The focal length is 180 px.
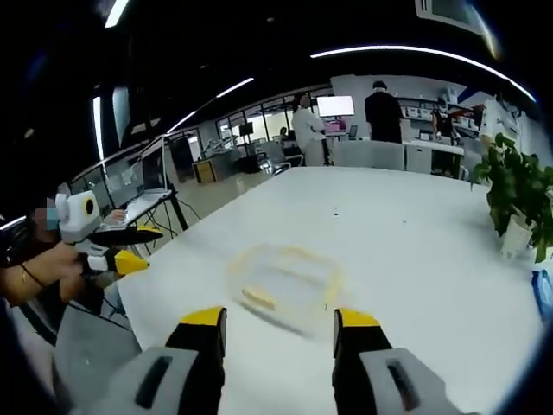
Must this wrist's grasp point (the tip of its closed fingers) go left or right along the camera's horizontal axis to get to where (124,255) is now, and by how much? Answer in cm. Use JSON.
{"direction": "left", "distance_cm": 22.4}

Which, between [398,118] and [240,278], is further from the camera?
[398,118]

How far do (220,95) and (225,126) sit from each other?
5.173ft

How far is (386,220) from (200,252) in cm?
53.7

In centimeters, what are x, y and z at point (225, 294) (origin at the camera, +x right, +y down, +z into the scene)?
(-10.5, 14.5, 33.2)

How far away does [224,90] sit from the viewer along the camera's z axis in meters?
3.426

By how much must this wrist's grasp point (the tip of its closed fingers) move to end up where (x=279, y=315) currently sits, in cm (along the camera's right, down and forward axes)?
(-0.8, 9.9, 14.5)

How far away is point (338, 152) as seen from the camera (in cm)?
101.3

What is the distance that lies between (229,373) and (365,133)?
4.318 metres

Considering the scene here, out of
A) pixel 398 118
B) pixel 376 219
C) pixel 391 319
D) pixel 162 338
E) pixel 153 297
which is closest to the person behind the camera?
pixel 391 319

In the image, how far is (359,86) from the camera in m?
3.005

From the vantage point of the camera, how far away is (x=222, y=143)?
4646 millimetres

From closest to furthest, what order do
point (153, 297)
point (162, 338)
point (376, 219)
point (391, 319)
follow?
point (391, 319)
point (162, 338)
point (153, 297)
point (376, 219)

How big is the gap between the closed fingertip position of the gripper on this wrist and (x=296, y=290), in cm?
19.9

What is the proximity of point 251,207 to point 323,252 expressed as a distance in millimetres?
390

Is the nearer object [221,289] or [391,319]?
[391,319]

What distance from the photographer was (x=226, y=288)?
13.67 inches

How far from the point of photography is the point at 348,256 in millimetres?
363

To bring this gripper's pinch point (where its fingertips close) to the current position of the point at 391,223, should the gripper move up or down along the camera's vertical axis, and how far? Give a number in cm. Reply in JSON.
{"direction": "up", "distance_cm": 5.1}

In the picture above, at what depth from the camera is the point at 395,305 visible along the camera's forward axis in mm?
229

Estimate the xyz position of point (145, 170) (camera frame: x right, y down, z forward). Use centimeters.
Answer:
(-67.8, -26.3, 72.3)

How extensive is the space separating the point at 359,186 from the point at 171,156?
586.9 cm

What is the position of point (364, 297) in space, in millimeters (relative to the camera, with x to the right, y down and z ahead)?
(147, 129, 264)

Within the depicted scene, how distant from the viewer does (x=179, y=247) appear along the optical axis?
1.742 ft

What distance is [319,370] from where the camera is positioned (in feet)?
0.574

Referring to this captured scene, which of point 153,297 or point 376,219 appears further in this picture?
point 376,219

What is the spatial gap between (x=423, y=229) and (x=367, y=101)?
198.0 centimetres
